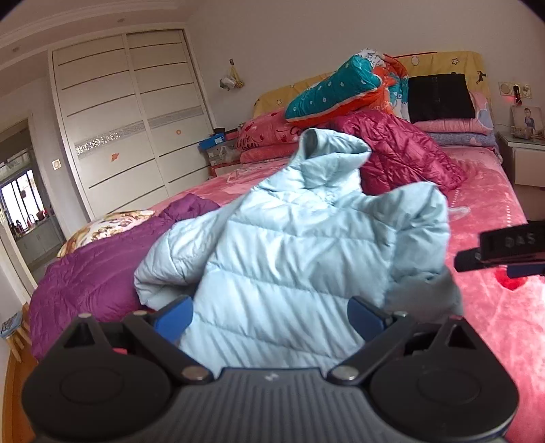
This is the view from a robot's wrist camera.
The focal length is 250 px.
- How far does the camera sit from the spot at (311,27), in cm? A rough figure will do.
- Roughly 148cm
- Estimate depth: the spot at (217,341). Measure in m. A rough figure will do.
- Roughly 0.19m
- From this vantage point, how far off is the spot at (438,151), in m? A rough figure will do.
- Roughly 0.58m
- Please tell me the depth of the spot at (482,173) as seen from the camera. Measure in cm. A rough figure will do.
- Roughly 56cm
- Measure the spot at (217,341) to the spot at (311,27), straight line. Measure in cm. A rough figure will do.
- Roughly 219cm
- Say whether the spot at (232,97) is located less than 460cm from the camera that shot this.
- Yes
